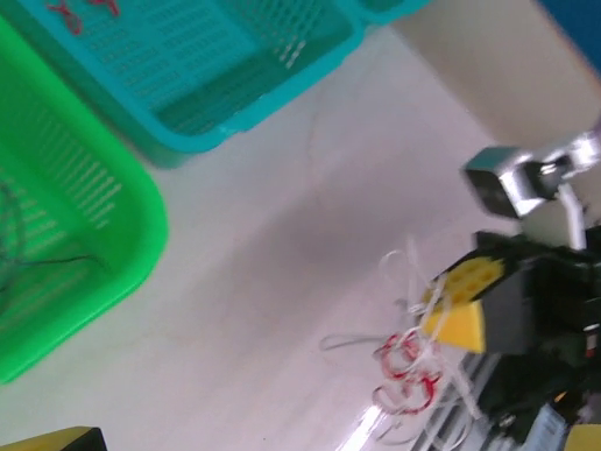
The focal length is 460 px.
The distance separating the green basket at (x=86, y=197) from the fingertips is 334 mm.
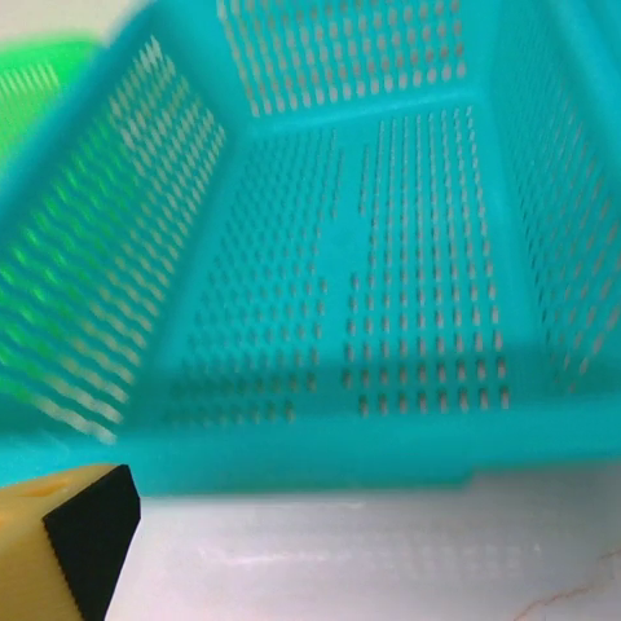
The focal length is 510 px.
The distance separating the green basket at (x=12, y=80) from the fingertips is 446 mm.
